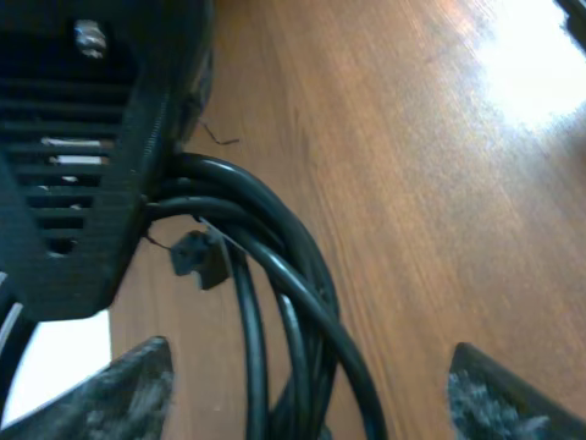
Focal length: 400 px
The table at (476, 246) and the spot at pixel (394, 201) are 10cm apart.
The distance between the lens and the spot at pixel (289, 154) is 54cm.
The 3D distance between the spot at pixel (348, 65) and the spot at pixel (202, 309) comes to 39cm.
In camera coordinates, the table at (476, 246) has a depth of 38cm.
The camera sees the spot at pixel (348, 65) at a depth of 53cm.
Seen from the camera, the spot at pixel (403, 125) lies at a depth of 46cm.
